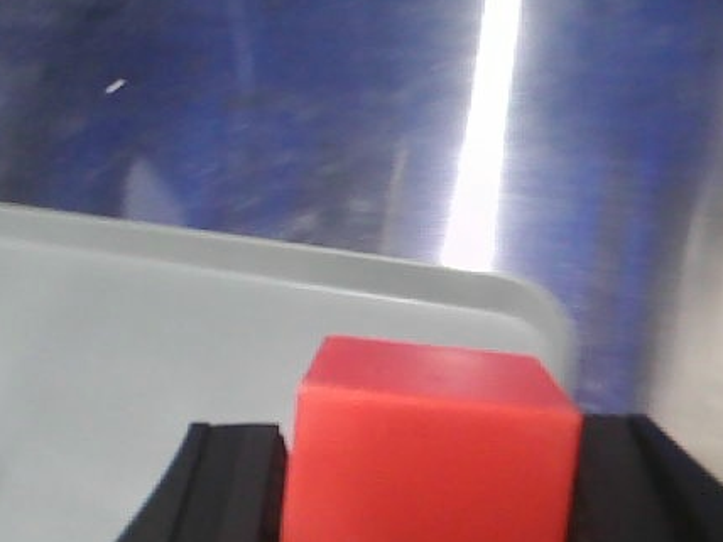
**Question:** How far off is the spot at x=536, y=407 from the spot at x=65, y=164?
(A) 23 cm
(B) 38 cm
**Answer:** B

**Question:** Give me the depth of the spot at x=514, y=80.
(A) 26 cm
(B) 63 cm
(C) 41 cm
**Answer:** C

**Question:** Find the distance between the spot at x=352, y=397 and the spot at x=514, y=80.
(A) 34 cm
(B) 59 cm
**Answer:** A

